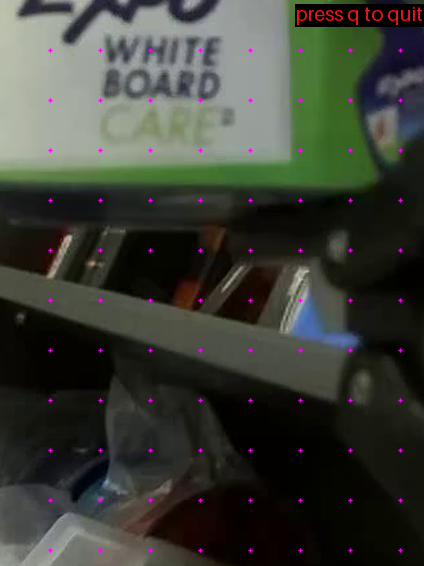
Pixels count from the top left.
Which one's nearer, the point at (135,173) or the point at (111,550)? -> the point at (135,173)
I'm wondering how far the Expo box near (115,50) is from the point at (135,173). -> 1.6 centimeters
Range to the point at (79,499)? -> 76.6 centimeters
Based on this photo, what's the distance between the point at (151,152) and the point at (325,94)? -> 2.5 centimeters
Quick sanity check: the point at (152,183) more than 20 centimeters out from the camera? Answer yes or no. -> no
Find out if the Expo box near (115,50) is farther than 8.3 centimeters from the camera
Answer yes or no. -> yes
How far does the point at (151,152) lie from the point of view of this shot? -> 12.6 centimeters
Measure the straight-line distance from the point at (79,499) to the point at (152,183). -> 67.4 centimeters
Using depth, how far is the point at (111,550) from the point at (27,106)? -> 57.7 centimeters
